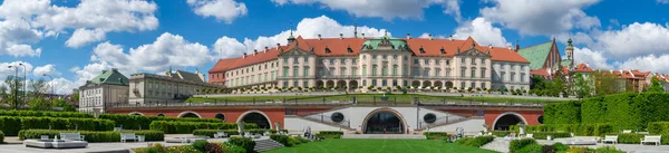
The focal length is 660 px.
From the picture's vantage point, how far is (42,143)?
2500cm

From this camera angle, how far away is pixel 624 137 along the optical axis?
4141cm

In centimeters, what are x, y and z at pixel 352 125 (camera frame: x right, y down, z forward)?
(223, 595, 7975)

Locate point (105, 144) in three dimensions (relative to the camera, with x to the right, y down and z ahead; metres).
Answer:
(-10.92, 3.24, 31.36)

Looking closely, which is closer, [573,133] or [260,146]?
[260,146]

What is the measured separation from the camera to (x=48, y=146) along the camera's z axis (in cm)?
2508

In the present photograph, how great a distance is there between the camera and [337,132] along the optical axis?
222 feet

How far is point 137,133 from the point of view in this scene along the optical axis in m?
38.7

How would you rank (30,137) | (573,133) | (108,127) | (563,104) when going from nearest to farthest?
(30,137) → (108,127) → (573,133) → (563,104)

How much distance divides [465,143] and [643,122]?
18.3m

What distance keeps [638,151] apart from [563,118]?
44744 mm

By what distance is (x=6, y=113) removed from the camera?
4641 cm

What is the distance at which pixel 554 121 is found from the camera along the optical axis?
75.1 meters

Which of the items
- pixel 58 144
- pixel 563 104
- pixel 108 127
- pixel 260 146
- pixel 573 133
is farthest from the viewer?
pixel 563 104

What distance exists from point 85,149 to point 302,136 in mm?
33486

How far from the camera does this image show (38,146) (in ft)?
84.1

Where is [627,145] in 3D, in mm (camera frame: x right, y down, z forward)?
(16227, 3833, 36469)

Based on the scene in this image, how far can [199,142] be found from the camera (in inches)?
1111

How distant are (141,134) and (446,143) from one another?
24.4 meters

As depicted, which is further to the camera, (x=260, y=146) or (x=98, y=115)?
(x=98, y=115)

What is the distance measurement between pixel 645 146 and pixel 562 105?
128 feet

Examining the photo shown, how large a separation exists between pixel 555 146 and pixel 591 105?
39818 mm

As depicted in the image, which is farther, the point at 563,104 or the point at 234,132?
the point at 563,104
